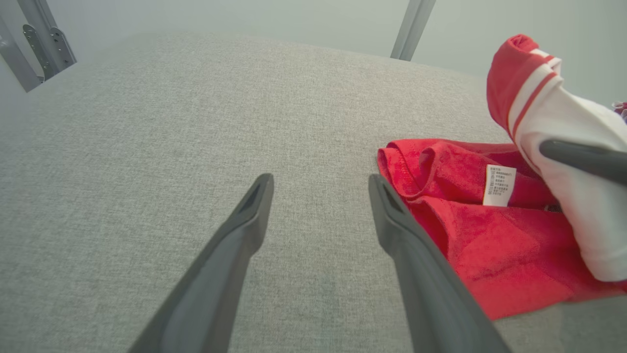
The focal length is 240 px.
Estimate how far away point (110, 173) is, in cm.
16.7
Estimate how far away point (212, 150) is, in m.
0.19
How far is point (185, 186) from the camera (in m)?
0.17
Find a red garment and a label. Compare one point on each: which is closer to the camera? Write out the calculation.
Red garment: pixel (508, 245), depth ≈ 16.1 cm
Label: pixel (499, 174), depth ≈ 18.2 cm
Depths: 16.1 < 18.2
Closer to the camera: red garment
